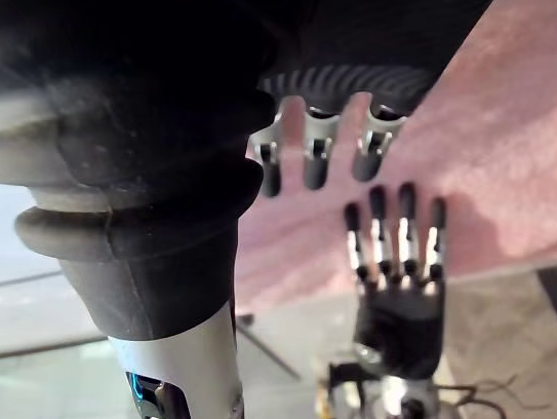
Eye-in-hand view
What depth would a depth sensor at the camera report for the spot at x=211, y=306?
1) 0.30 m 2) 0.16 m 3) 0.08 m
3
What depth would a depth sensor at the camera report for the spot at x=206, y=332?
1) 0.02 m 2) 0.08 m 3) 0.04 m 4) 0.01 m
2
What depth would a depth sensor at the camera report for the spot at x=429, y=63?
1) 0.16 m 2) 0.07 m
2
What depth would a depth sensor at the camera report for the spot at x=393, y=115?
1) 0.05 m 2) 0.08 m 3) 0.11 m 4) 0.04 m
3
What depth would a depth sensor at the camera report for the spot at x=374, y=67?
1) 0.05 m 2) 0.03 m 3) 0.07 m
3
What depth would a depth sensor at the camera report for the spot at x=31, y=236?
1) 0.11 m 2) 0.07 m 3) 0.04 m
2
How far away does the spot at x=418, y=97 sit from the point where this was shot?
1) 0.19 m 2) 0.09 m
2
